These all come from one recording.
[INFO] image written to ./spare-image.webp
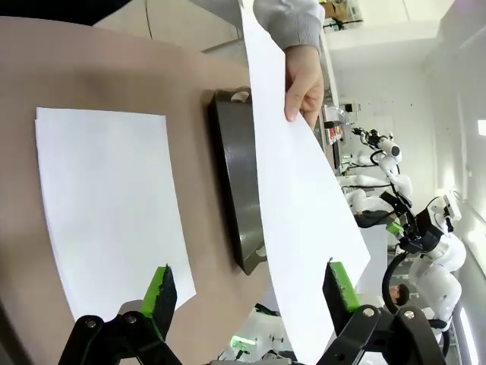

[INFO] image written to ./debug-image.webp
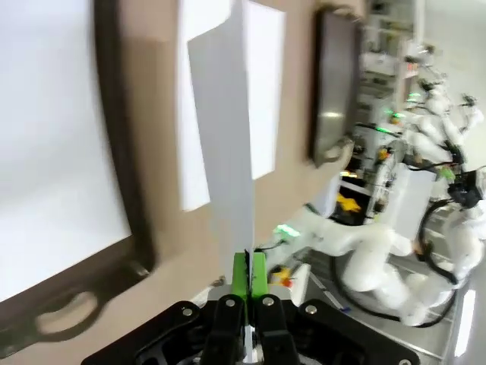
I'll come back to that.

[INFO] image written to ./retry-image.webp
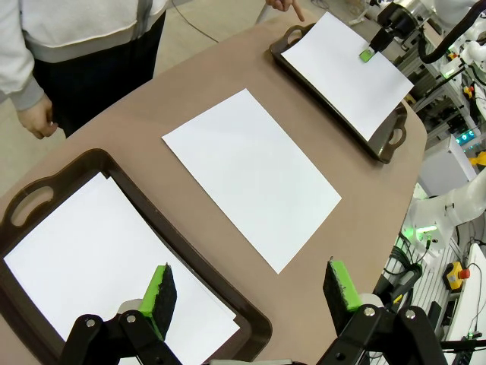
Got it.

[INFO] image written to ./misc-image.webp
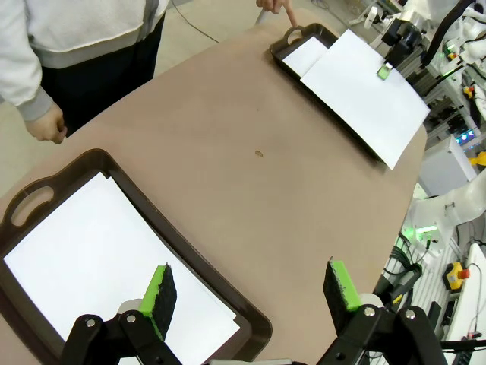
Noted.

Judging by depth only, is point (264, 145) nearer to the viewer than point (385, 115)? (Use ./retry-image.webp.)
yes

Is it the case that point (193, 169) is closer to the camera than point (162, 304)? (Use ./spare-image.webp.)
no

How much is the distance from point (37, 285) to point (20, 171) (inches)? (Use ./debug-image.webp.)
Roughly 5.0 in in a straight line.

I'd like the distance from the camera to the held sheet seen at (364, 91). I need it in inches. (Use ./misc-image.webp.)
Roughly 22.4 in from the viewpoint.

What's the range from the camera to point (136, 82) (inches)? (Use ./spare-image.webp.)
I'd estimate 13.9 in.

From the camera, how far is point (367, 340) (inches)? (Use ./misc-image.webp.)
3.2 in or so.

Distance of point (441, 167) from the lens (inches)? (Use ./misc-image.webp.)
67.8 in from the camera.

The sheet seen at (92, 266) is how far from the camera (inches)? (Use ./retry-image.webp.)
About 13.0 in.

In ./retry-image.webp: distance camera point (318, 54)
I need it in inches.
It's roughly 24.7 in from the lens.

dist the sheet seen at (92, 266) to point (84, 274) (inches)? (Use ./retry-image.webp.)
That's roughly 0.7 in.

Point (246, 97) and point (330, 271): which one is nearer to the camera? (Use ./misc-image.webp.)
Point (330, 271), by the look of it.

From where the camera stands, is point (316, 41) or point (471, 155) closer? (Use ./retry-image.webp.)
It's point (316, 41).

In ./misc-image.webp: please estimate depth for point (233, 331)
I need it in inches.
I'd say 14.5 in.

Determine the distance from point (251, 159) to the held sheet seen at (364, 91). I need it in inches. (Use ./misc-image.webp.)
That's roughly 12.9 in.

